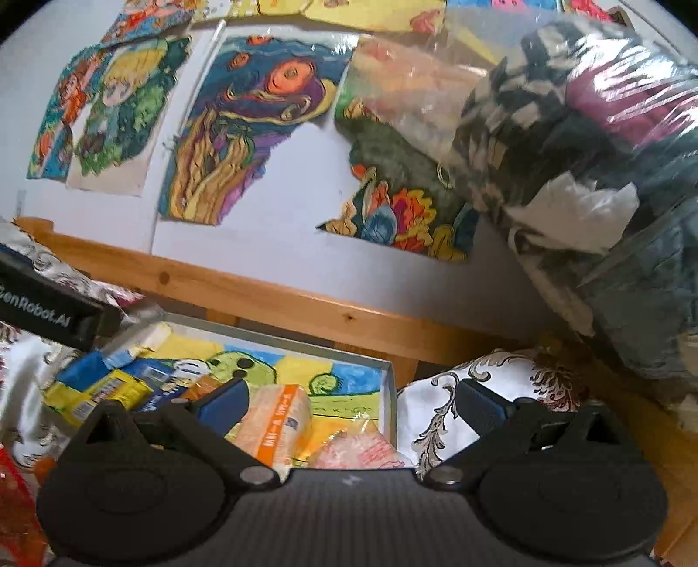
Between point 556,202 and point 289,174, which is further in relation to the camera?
point 289,174

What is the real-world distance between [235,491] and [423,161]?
1.658ft

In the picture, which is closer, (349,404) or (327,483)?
(327,483)

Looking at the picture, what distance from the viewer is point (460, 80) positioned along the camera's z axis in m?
0.444

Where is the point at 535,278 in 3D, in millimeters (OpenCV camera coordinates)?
(215, -29, 336)

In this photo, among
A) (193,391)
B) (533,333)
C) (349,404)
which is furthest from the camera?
(533,333)

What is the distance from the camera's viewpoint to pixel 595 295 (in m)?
0.231

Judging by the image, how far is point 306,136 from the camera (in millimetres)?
466

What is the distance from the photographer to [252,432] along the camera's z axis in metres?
0.234

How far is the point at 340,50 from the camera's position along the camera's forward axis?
0.439 m

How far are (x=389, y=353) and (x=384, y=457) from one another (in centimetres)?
21.3

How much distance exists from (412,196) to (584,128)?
0.321 meters

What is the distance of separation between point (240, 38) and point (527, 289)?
700 mm

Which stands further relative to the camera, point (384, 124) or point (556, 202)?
point (384, 124)

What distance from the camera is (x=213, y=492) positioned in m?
0.047

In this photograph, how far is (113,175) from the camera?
0.473m

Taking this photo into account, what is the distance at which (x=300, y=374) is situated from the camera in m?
0.407

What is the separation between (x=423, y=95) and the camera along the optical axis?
1.373 feet

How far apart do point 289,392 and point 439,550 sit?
26.1cm

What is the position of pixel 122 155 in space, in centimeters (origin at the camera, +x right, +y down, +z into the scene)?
(-45.1, -29.0, 46.7)

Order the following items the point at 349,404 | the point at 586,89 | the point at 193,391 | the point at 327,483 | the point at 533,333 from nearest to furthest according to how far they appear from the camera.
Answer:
the point at 327,483 < the point at 586,89 < the point at 193,391 < the point at 349,404 < the point at 533,333

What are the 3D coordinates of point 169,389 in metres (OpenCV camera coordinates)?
(-0.205, 0.098, 0.312)

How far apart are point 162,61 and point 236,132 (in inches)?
11.34
